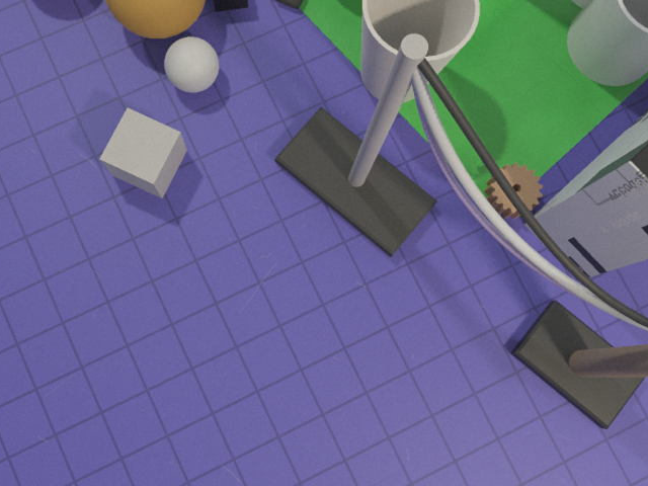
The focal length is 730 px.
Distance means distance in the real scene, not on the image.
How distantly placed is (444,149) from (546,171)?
8.80 inches

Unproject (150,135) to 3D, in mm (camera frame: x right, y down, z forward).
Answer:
(-129, -80, 538)

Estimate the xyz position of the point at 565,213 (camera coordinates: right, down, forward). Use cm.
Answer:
(17.0, -2.1, 52.4)

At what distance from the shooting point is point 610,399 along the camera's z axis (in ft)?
1.83

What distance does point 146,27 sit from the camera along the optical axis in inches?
21.78

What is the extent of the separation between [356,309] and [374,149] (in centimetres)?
14.5

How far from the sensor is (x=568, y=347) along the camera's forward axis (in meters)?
0.56

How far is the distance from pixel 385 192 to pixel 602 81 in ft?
0.69

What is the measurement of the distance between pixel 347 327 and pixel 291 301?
4.8cm

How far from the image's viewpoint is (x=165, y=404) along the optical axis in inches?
21.54

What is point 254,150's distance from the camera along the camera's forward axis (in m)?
0.59

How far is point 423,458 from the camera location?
0.55m

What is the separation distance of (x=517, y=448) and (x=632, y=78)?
1.021 ft

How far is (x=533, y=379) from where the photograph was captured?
0.57 m

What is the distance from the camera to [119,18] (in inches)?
21.85

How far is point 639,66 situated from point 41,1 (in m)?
0.48

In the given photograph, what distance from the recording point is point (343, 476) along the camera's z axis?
0.55 meters

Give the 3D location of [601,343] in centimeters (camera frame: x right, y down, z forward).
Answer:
(21.1, 7.6, 56.5)
